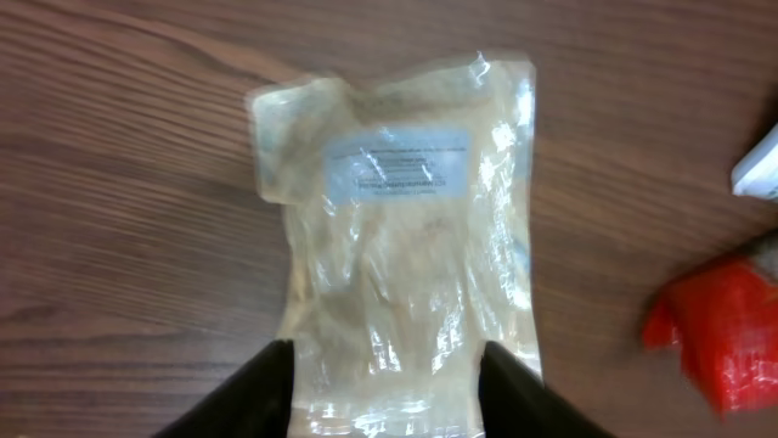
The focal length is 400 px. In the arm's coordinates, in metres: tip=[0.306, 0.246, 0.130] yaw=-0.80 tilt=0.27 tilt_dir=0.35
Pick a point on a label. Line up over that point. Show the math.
Label: pixel (387, 163)
Where the gripper would land: (361, 239)
Error right in the picture ≈ 0.014 m
Error up in the picture ≈ 0.041 m
Picture right, in the arm's axes = (cos(yaw), sin(yaw)) = (cos(-0.80), sin(-0.80)) = (0.697, -0.717)
Picture up, in the arm's axes = (-sin(yaw), cos(yaw)) = (0.717, 0.697)
Move = error right · picture right + error up · picture up = 0.014 · (0.697, -0.717) + 0.041 · (0.717, 0.697) = (0.039, 0.019) m
Target = tip + move = (0.306, 0.246) + (0.039, 0.019) = (0.345, 0.265) m
Distance to move = √(0.039² + 0.019²) = 0.043 m
Lined up before the move (within 0.02 m)? 0.043 ≥ 0.02, so no
